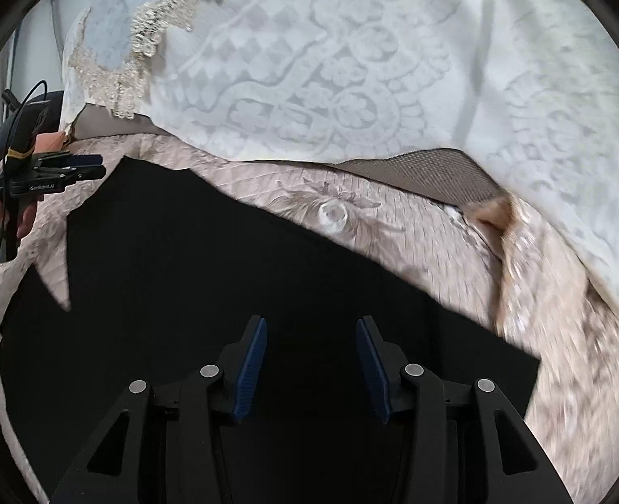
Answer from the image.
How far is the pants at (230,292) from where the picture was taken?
That's 0.159 m.

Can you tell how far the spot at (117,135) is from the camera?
I'd estimate 0.409 m.

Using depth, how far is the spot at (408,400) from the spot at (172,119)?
Close to 0.428 m.

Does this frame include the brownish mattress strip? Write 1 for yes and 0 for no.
1

